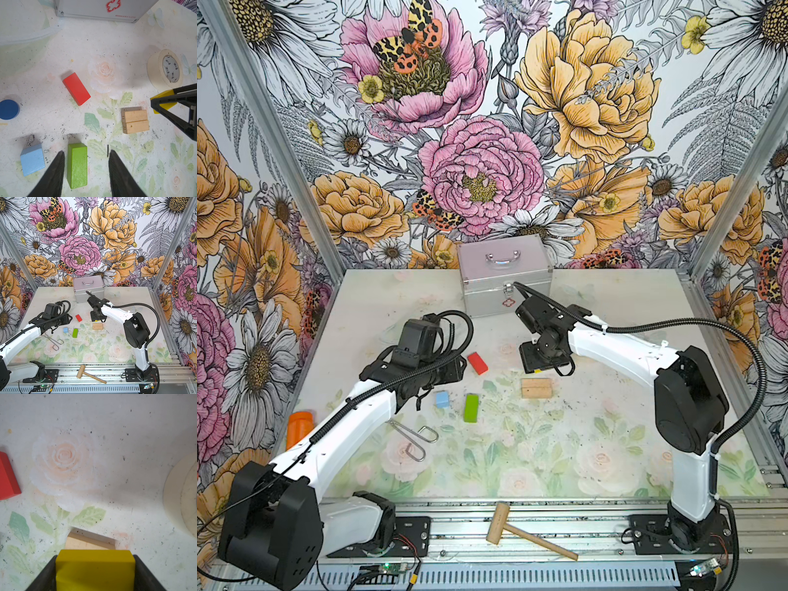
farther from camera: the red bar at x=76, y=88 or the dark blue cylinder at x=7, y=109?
red bar
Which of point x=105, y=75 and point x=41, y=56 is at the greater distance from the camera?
point x=105, y=75
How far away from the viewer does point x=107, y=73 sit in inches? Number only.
11.2
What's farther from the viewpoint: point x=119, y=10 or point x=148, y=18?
point x=148, y=18
